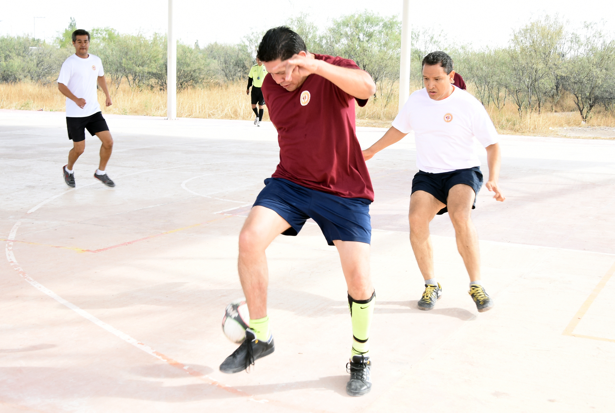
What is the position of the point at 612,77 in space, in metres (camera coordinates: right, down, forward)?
(9.85, -4.17, 20.86)

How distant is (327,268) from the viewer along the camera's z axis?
202 inches

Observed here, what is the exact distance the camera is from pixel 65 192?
27.3 feet

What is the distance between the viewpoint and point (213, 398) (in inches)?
117

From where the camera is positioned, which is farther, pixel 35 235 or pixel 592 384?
pixel 35 235

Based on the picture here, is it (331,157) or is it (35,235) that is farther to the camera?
(35,235)

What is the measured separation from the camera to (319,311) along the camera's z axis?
13.7 ft

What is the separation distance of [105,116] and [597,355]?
21.5 m

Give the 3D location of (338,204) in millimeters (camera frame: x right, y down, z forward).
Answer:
(155, -9, 3266)

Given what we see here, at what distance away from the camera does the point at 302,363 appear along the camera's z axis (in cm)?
338

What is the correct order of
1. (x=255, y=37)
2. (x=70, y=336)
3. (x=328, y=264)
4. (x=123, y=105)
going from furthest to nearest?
(x=255, y=37) > (x=123, y=105) > (x=328, y=264) > (x=70, y=336)

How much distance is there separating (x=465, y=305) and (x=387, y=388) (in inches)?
55.8

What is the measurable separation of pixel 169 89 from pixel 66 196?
44.9ft

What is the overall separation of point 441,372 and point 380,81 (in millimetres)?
24265

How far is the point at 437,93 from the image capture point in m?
4.40

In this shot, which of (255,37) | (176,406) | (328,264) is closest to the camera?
(176,406)

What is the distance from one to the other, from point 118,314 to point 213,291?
72cm

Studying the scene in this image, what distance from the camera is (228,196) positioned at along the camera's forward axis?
8078mm

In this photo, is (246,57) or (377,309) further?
(246,57)

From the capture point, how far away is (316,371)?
10.8 ft

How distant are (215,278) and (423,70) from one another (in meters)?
2.13

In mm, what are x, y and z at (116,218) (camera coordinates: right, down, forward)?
(-2008, 131, 6785)

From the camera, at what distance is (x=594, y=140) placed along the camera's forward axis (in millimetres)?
16250
